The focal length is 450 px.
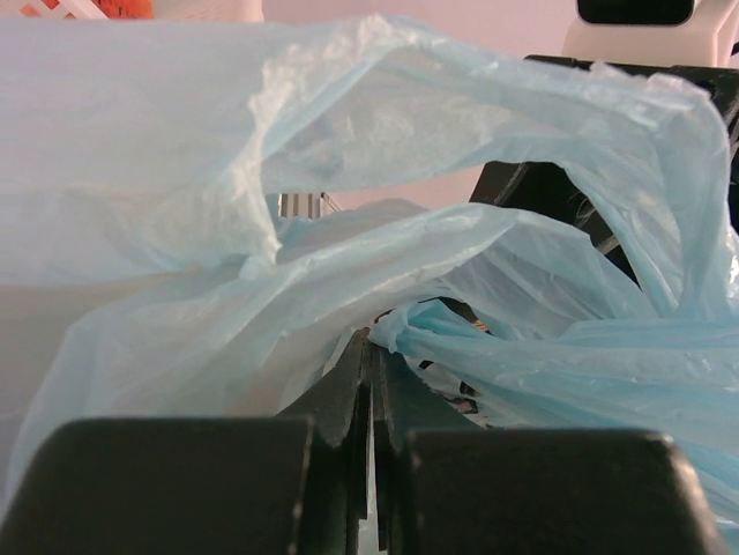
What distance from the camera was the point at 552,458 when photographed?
0.105 ft

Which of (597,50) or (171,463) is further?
(597,50)

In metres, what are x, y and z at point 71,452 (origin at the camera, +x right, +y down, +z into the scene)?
(-0.022, 0.013, 0.032)

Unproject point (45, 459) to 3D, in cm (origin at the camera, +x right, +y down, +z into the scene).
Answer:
(-2.4, 1.3, 3.2)

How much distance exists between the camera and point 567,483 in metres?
0.031

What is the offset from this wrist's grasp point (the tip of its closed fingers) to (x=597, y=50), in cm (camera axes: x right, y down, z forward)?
(8.2, -10.1, 1.3)

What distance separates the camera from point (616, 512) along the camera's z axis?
0.030 meters

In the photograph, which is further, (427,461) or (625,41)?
(625,41)

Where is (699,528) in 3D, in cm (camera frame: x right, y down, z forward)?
(2.1, 1.6, 2.9)

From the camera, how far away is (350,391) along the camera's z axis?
0.298ft

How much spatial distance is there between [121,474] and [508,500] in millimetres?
27

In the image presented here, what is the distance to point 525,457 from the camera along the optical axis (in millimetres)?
32

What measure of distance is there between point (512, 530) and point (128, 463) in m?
0.027

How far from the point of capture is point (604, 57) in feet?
0.527

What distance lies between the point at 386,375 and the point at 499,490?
72 mm

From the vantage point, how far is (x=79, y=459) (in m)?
0.032

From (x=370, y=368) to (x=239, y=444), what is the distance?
7.8cm

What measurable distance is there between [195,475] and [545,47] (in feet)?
1.911

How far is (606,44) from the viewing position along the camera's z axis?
16.0 centimetres

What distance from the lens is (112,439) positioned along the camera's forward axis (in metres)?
0.033

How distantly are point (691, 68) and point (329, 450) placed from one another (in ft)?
0.534

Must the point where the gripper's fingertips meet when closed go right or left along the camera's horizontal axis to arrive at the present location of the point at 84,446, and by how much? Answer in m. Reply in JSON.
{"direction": "left", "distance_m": 0.019}

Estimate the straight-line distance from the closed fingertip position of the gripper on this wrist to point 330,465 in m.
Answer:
0.105
